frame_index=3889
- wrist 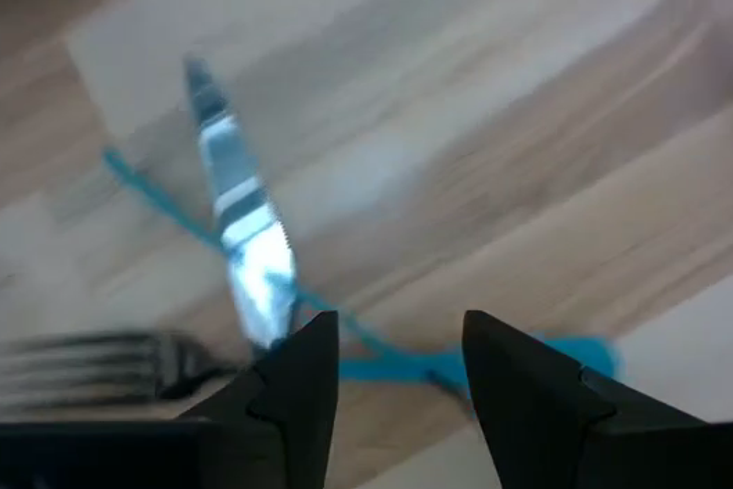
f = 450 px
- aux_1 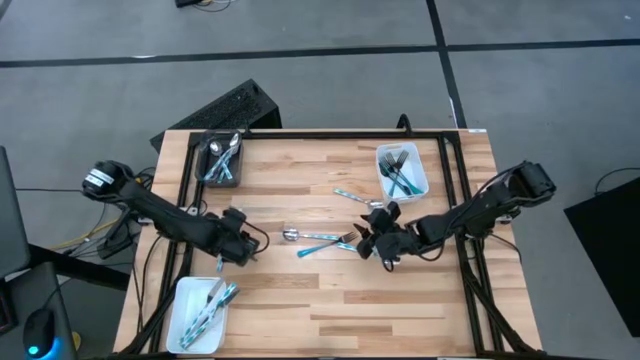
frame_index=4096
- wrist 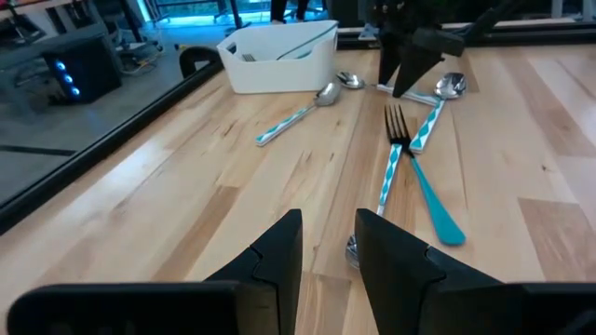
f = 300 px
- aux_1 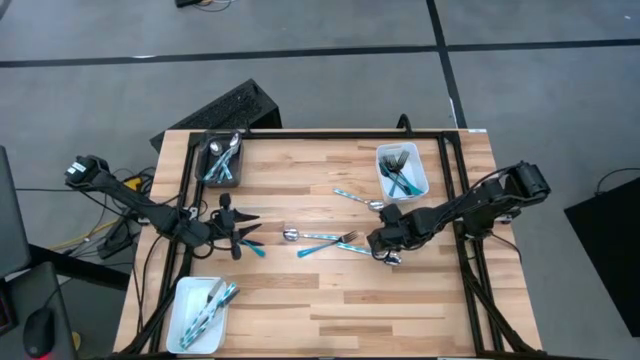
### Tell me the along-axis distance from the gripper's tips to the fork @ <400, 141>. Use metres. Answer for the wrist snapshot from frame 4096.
The fork @ <400, 141>: 0.249 m.

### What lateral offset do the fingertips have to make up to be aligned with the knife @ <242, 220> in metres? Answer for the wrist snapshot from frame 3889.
About 0.047 m left, I think.

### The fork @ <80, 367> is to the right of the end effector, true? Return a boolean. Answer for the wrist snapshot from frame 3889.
False

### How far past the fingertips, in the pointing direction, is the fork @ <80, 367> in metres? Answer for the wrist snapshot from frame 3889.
About 0.022 m.

